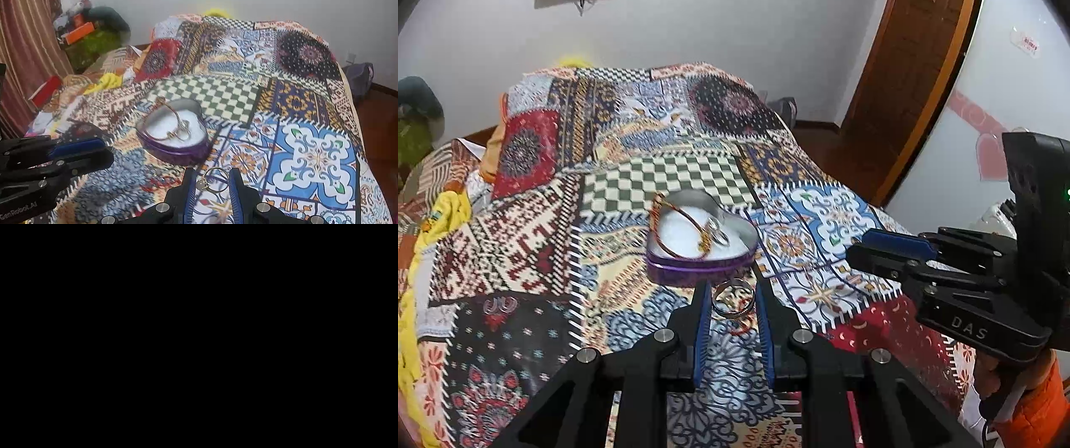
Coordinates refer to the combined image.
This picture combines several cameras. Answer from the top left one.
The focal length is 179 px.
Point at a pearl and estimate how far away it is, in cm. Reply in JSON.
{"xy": [212, 180], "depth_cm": 20.6}
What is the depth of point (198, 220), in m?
0.163
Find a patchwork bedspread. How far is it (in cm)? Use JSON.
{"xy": [316, 159], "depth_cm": 21.0}
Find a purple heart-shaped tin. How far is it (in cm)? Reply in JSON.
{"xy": [180, 154], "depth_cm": 21.1}
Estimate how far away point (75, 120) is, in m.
0.329
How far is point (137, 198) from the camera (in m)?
0.179
